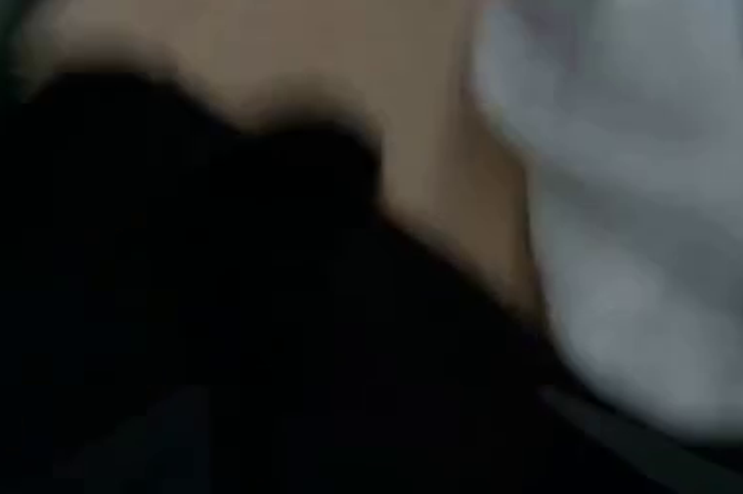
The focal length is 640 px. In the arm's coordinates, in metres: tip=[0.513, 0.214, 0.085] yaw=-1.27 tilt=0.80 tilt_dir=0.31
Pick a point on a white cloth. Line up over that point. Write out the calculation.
White cloth: at (730, 217)
Where the gripper would land: (347, 485)
Offset right in the picture ≈ 0.103 m
Offset up in the picture ≈ 0.063 m
Picture right, in the arm's axes = (cos(yaw), sin(yaw)) = (cos(-1.27), sin(-1.27)) = (0.296, -0.955)
Picture up, in the arm's axes = (-sin(yaw), cos(yaw)) = (0.955, 0.296)
Move = offset right * picture right + offset up * picture up = 0.103 * (0.296, -0.955) + 0.063 * (0.955, 0.296) = (0.091, -0.080) m
Goal = tip + move = (0.513, 0.214) + (0.091, -0.080) = (0.604, 0.134) m
Length of the move = sqrt(0.091^2 + (-0.080)^2) = 0.121 m
Lined up already (within 0.02 m)? 0.121 >= 0.02, so no
